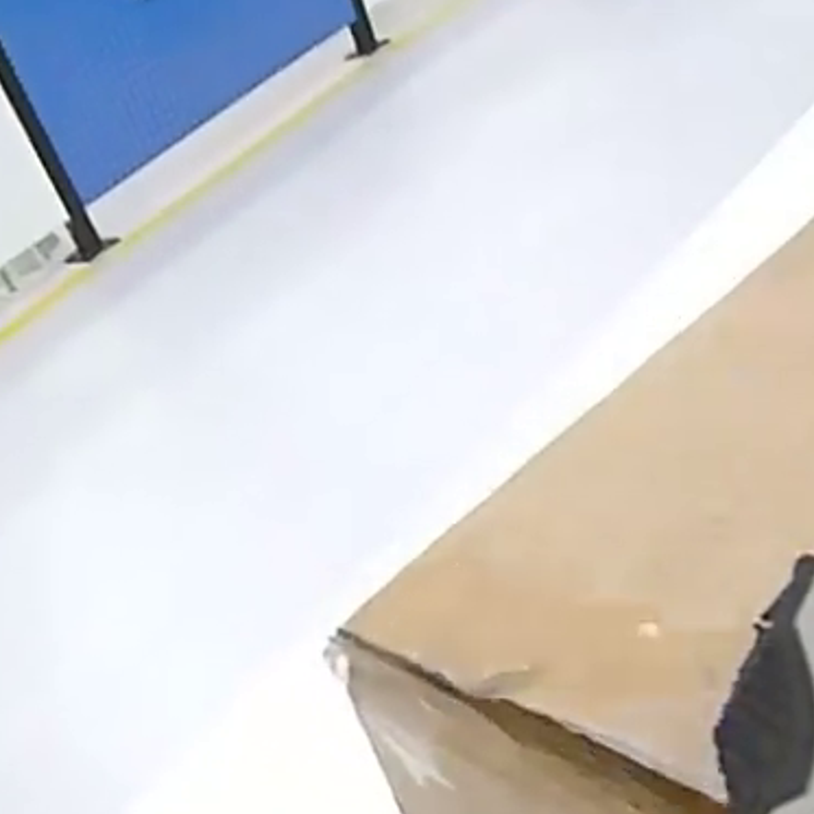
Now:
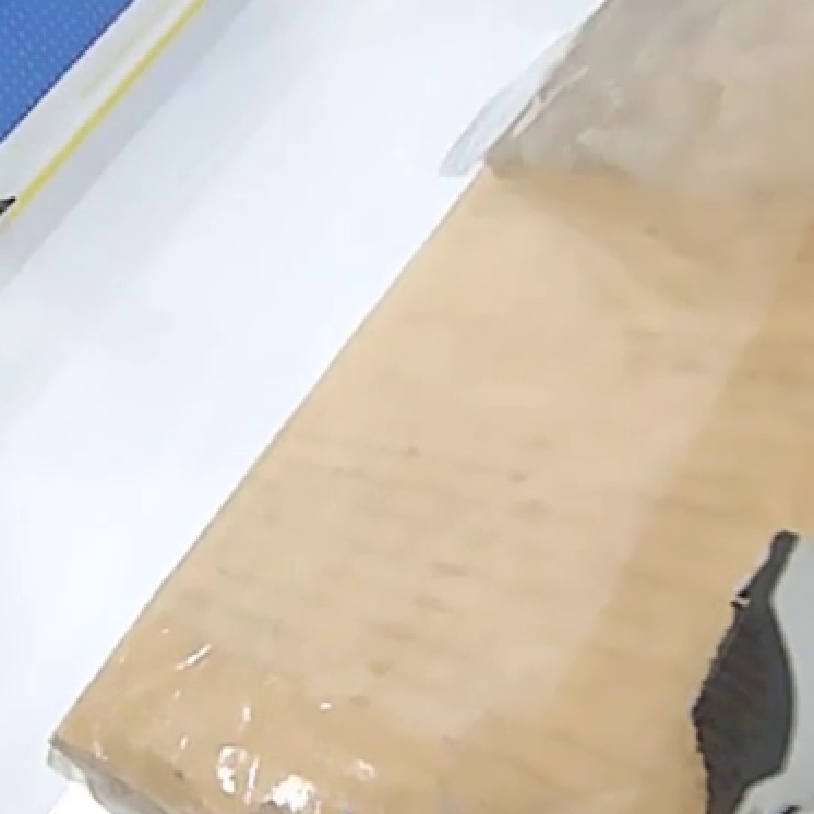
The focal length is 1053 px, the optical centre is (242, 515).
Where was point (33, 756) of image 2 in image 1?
[40, 775]
